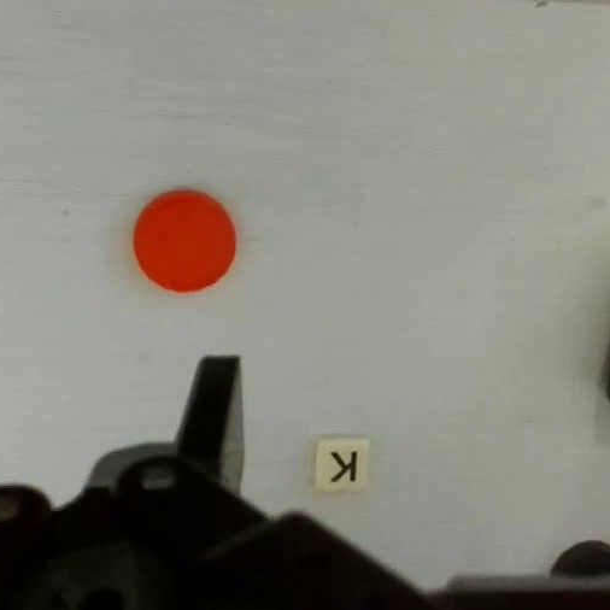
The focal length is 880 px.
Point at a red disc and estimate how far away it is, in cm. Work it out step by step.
Position in the image: (186, 235)
Edges: (184, 189), (184, 292)
Span in the image = 292 - 189 = 103 px
True span ≈ 3.3 cm
Distance = focal length × true span / span in the image = 880 × 3.3 / 103 = 28.2 cm
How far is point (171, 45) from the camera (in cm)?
26.9
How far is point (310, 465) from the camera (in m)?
0.310
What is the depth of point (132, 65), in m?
0.268
